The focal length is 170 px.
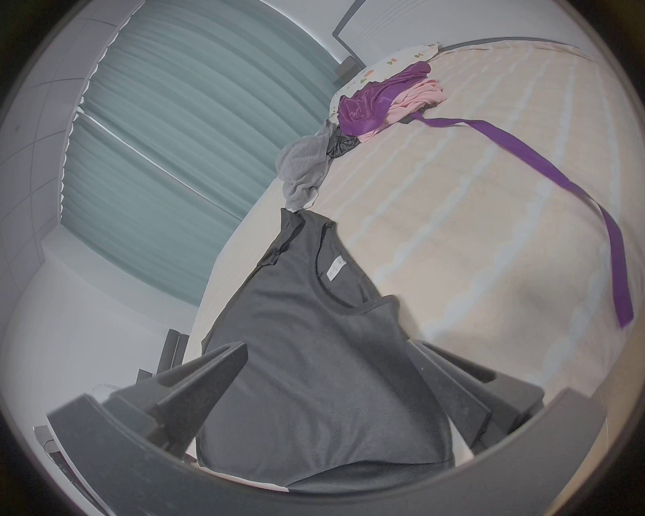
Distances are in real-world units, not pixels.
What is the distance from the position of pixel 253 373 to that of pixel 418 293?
27.3 centimetres

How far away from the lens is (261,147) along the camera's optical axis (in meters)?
1.299

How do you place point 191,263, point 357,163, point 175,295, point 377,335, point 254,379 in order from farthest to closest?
point 175,295 > point 191,263 > point 357,163 > point 254,379 > point 377,335

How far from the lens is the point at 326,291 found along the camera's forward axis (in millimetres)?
221

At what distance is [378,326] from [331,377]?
70 millimetres

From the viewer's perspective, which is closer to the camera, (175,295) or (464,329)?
(464,329)

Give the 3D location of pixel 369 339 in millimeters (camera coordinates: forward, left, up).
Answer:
(144, -42, -72)

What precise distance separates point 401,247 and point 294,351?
180mm

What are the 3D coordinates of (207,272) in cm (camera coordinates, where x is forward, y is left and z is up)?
(195.7, 145.4, -18.4)

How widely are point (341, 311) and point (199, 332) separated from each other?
0.834 metres

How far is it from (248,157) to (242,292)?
4.510 ft

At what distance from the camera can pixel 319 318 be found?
0.202 meters

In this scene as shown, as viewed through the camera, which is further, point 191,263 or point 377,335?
point 191,263

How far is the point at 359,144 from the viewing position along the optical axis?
1.300ft

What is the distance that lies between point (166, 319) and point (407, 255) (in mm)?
2781

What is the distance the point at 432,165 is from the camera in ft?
0.625

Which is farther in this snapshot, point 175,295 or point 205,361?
point 175,295

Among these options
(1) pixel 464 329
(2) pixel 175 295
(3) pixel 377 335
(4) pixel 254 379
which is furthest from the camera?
(2) pixel 175 295

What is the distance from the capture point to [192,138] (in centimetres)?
107.6

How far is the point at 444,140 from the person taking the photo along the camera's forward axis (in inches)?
7.49

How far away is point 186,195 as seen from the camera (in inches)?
53.24

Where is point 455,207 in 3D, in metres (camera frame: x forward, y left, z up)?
(0.146, -0.135, 0.052)

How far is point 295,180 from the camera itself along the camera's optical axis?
1.307 feet
